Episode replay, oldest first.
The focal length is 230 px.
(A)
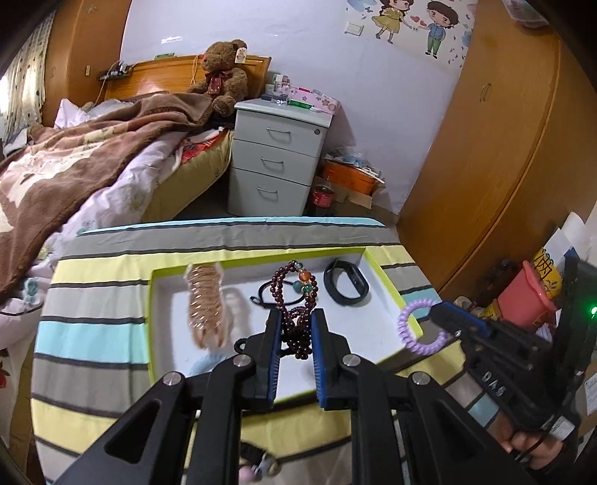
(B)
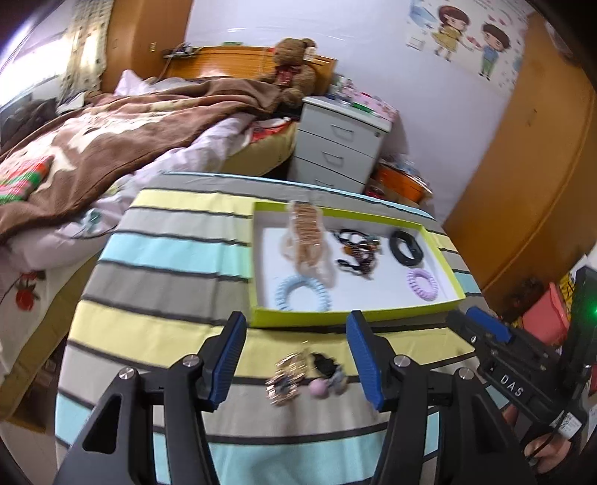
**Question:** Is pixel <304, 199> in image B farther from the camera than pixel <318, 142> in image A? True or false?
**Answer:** false

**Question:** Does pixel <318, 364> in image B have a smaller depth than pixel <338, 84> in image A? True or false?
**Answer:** true

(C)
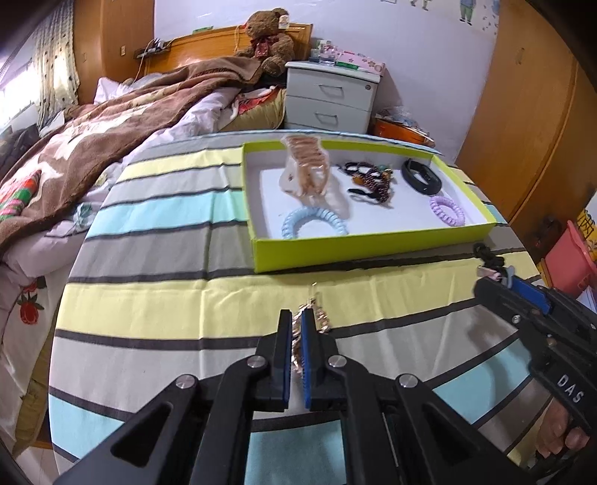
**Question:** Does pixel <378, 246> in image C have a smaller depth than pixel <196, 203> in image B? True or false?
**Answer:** true

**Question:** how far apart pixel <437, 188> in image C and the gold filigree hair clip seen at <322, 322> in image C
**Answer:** approx. 23.8 centimeters

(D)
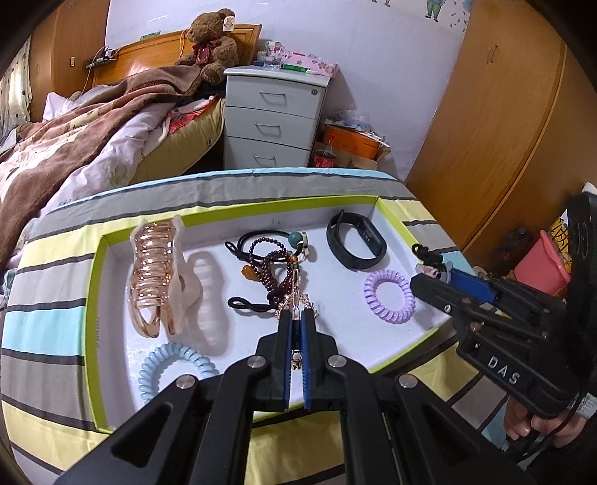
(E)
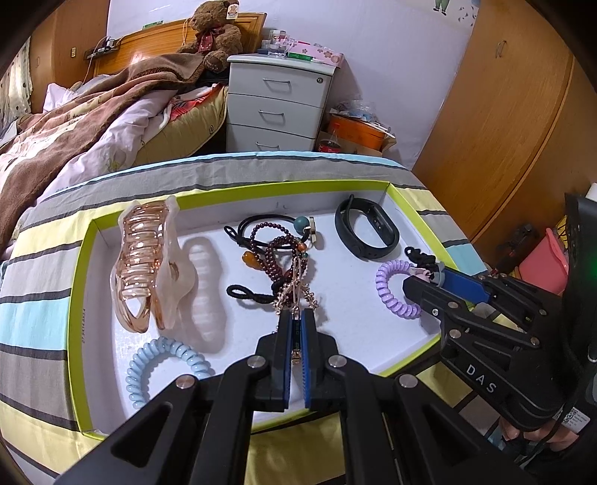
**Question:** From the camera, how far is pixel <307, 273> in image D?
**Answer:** approx. 19.1 centimeters

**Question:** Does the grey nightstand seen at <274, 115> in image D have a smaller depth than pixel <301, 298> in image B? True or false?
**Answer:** false

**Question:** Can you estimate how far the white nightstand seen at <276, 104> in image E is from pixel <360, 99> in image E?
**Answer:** approx. 56.9 centimeters

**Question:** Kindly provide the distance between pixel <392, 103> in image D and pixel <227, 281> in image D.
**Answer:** approx. 132.7 centimeters

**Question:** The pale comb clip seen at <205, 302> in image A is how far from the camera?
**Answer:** approx. 18.3 centimeters

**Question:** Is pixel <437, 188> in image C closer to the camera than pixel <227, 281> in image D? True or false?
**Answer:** false

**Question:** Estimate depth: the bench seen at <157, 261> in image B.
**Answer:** approx. 21.8 centimeters

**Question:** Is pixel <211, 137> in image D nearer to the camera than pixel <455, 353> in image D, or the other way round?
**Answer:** pixel <455, 353> in image D

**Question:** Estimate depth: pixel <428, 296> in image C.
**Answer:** approx. 16.3 centimeters

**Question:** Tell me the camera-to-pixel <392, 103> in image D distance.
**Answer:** approx. 98.1 centimeters

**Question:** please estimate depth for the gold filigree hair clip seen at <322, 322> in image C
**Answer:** approx. 14.3 centimeters

